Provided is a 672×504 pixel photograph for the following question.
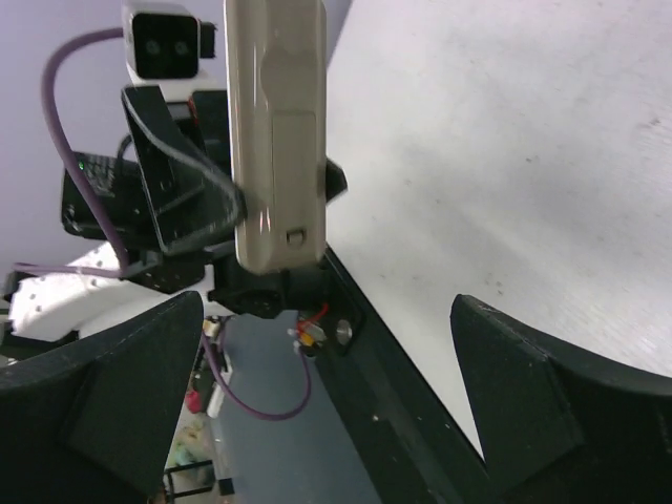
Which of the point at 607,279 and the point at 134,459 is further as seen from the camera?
the point at 607,279

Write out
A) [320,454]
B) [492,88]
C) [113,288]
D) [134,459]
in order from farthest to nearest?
1. [320,454]
2. [113,288]
3. [492,88]
4. [134,459]

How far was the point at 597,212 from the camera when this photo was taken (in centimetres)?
27.6

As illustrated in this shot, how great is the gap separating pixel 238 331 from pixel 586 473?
31.84 inches

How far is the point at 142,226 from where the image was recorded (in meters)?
0.324

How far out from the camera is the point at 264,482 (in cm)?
65.5

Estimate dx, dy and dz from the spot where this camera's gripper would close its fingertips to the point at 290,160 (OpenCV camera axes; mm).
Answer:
(-18, -63, 51)

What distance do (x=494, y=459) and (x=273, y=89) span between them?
16.7cm

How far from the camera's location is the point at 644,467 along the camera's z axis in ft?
0.198

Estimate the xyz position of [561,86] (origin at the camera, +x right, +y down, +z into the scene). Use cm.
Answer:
(17.1, -12.4, 30.9)

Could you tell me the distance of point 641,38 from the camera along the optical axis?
26.6cm

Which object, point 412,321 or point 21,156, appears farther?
point 21,156

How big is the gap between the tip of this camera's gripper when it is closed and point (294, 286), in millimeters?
363

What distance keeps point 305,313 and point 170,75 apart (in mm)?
359

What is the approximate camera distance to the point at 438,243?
39.8 cm

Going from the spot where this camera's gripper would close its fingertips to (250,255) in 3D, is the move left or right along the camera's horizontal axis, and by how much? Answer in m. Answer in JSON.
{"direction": "left", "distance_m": 0.039}

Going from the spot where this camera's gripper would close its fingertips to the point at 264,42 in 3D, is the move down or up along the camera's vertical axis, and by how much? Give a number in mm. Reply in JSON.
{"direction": "up", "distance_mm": 111}

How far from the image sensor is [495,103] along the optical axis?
0.360 meters

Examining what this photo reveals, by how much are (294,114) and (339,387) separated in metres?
0.390

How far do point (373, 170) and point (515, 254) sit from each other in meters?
0.225

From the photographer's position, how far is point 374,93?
0.522 meters

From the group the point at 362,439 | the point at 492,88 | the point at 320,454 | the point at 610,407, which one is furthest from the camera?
the point at 320,454

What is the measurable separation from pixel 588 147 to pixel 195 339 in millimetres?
287

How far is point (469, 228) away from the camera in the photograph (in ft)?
1.205

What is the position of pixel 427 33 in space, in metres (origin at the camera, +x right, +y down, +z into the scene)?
(0.103, -0.237, 0.448)

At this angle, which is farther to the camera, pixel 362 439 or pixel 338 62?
pixel 338 62

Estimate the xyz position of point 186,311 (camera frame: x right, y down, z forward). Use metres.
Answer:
(-0.047, 0.019, 0.132)
